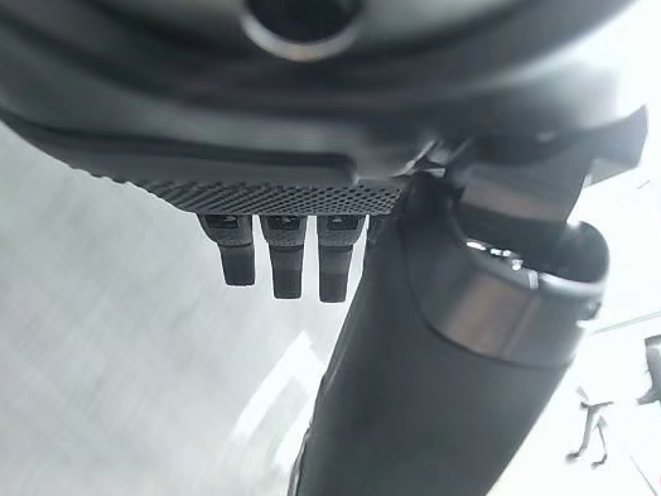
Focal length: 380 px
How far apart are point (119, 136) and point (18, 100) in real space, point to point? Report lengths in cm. 1.4 cm
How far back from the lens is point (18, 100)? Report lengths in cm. 5.8 cm
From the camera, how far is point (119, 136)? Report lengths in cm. 6.5 cm
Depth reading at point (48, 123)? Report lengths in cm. 6.2 cm
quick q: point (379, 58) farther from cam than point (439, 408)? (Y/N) N
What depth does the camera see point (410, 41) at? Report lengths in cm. 5.2 cm
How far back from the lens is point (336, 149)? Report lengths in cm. 6.5 cm
